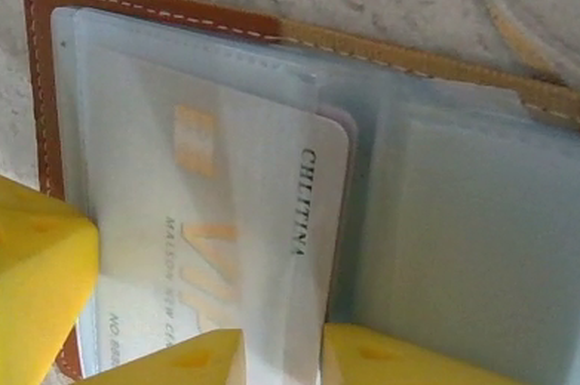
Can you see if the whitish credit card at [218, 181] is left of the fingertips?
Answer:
Yes.
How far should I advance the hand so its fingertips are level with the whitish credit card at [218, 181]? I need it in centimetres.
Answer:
1.3
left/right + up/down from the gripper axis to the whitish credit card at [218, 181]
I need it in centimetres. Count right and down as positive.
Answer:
-1.1, -2.4
